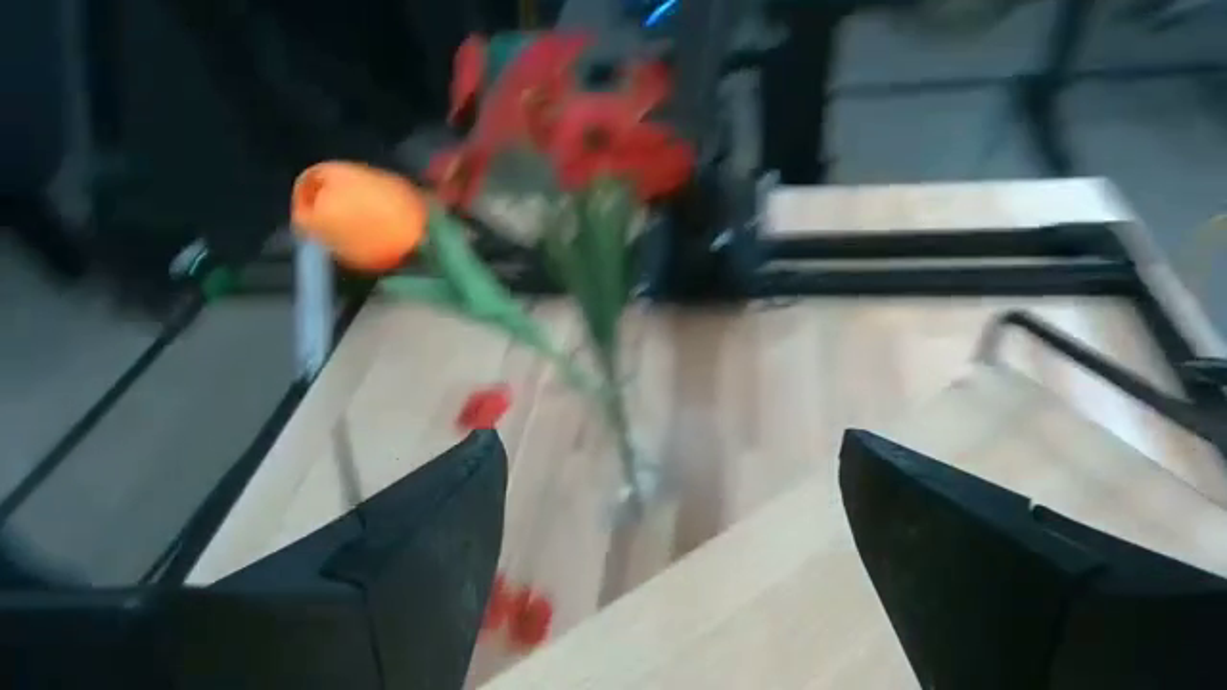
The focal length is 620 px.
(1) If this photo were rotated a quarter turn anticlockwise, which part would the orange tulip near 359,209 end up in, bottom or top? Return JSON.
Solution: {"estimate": "bottom"}
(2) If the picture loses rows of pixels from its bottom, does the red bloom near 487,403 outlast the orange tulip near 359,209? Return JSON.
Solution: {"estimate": "no"}
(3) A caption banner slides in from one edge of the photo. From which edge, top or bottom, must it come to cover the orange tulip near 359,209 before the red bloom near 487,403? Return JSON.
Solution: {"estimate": "top"}
